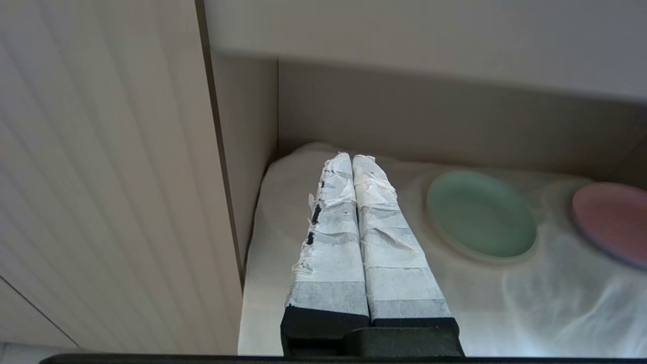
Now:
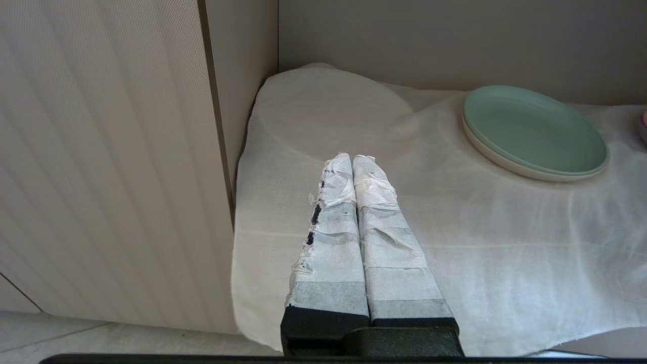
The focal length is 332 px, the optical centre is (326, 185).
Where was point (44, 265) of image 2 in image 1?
[89, 316]
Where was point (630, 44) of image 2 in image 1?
[567, 132]
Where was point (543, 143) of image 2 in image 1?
[490, 223]
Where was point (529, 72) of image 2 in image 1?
[489, 149]
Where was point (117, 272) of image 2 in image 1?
[147, 322]
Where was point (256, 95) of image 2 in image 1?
[260, 183]
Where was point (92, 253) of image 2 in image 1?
[129, 310]
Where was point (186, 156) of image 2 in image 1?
[211, 258]
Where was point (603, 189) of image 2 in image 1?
[531, 267]
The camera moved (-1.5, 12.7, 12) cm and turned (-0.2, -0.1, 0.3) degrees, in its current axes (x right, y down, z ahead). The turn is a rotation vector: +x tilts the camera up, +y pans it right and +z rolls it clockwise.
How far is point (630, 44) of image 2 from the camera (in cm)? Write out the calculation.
Match in image 1: (567, 132)
Lens distortion: small
Corrected for the turn = (567, 132) rotated by (0.2, 0.1, -0.3) degrees = (568, 129)
Disparity in y = 129 − 44 = 85 px
Pixels from centre = 129 − 185 = -56 px
Depth = (focal length × move down − pixels from centre × move ahead) / disparity = (332 × 12.7 − (-56) × 12) / 85 = (4216.4 − (-672)) / 85 = 4888.4 / 85 = 57.5 cm
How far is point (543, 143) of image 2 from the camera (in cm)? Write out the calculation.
Match in image 1: (490, 223)
Lens distortion: small
Corrected for the turn = (490, 223) rotated by (0.2, 0.1, -0.3) degrees = (491, 221)
Disparity in y = 221 − 143 = 78 px
Pixels from centre = 221 − 185 = 36 px
Depth = (focal length × move down − pixels from centre × move ahead) / disparity = (332 × 12.7 − 36 × 12) / 78 = (4216.4 − 432) / 78 = 3784.4 / 78 = 48.5 cm
